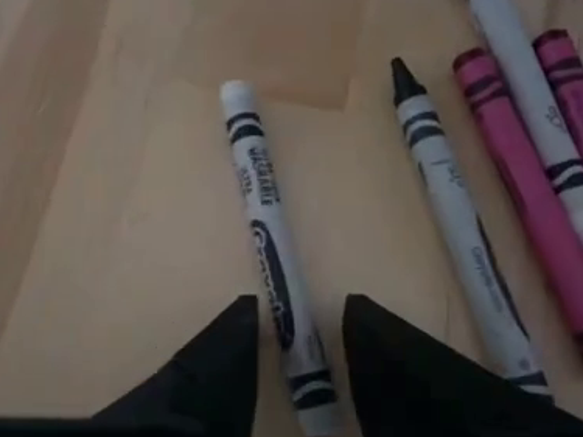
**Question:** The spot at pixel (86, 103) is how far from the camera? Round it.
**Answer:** Approximately 12 centimeters.

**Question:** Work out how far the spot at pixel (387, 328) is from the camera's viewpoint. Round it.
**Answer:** Approximately 9 centimeters.

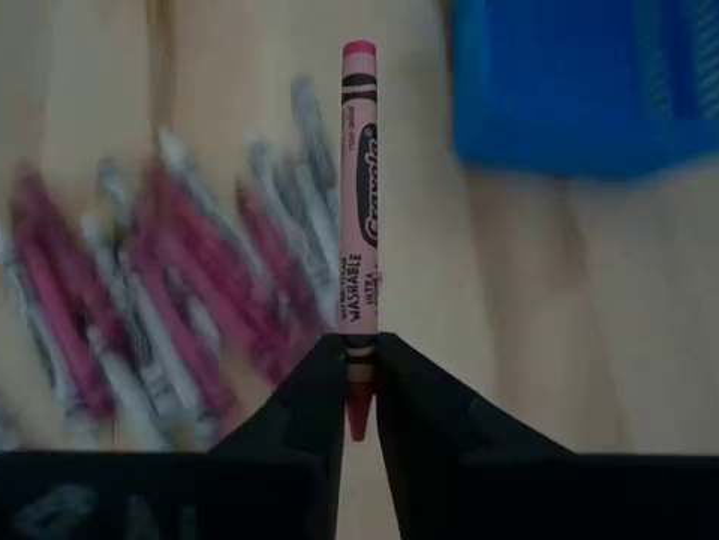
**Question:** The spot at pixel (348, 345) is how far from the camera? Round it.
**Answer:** Approximately 10 centimeters.

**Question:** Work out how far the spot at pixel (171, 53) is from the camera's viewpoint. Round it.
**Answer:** Approximately 22 centimeters.

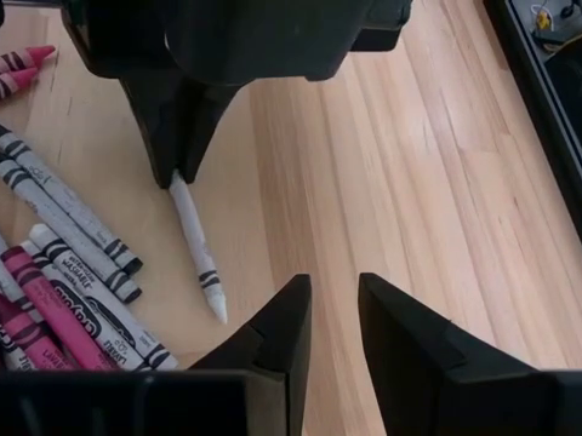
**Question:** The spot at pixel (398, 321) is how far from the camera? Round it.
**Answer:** Approximately 8 centimeters.

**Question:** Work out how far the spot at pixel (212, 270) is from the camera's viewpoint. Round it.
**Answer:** Approximately 19 centimeters.

